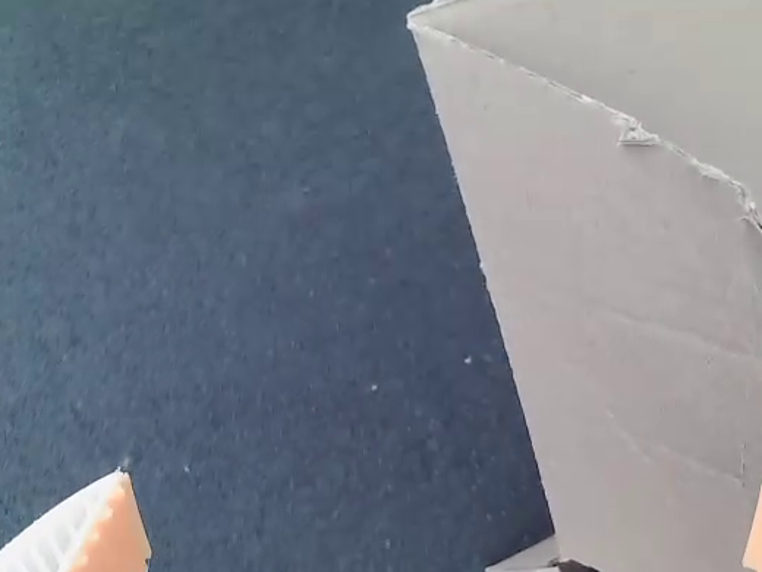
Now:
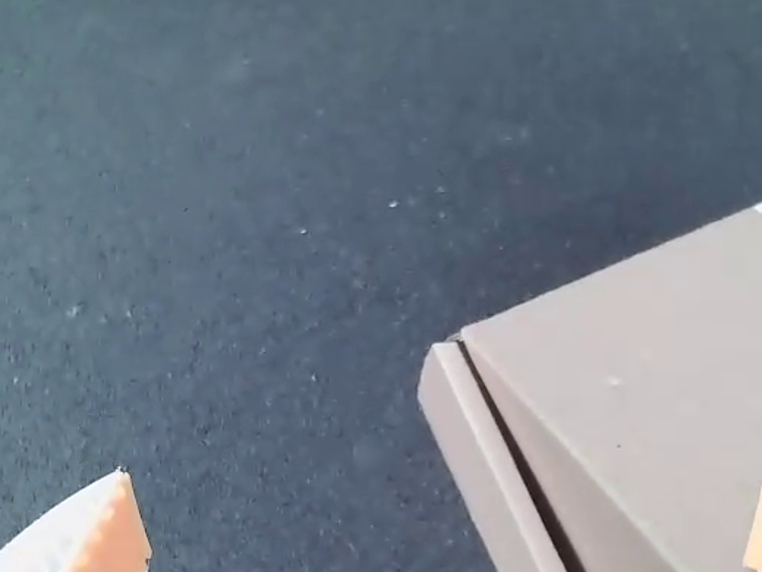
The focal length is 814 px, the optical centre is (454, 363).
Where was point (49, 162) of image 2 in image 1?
[89, 289]
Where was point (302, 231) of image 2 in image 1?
[373, 387]
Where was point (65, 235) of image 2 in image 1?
[112, 375]
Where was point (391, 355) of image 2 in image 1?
[468, 520]
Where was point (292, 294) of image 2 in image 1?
[365, 455]
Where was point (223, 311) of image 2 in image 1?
[292, 471]
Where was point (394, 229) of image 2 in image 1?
[469, 387]
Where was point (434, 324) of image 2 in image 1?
[510, 488]
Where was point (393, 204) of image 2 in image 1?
[468, 360]
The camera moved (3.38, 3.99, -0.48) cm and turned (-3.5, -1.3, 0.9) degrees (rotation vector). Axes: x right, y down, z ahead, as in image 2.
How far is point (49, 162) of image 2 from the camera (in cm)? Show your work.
In image 1: (89, 289)
Lens distortion: too large to triangulate
Depth ~ 28.7 cm
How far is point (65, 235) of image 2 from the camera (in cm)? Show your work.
In image 1: (112, 375)
Lens distortion: too large to triangulate
Depth ~ 28.1 cm
